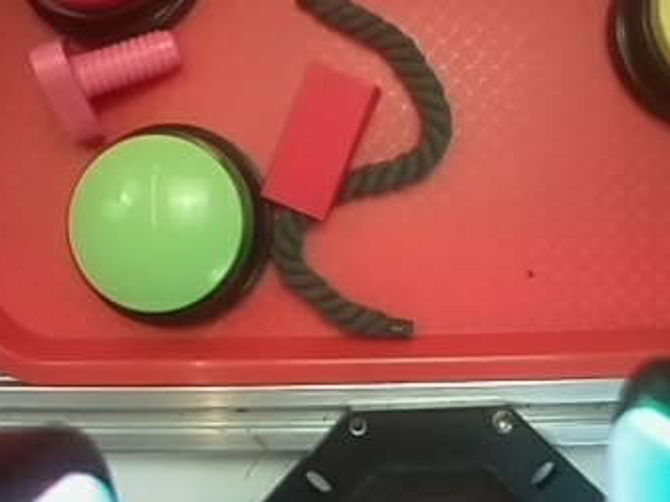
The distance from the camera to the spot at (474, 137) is 0.29 metres.
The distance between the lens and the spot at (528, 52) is 0.29 metres.
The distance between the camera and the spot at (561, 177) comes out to 0.28 metres.
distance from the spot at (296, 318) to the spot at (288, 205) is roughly 0.05 metres
